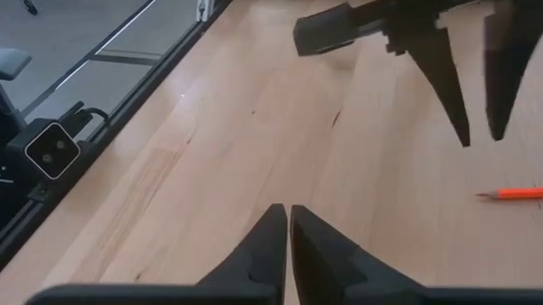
Is the orange pencil on the left or right of the gripper as seen in the photo?
Answer: right
Project the fingertip-to-orange pencil vector onto the approach axis: how long is it? In inches, please. Just the number.
Answer: 5.1
